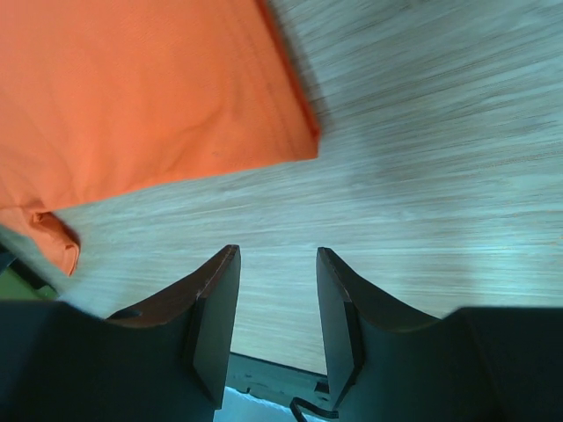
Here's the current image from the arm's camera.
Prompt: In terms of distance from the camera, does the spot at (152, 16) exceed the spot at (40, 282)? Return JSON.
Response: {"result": false}

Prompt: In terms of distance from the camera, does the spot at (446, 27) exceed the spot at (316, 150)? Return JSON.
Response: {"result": false}

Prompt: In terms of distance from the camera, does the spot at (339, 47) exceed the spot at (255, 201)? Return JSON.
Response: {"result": false}

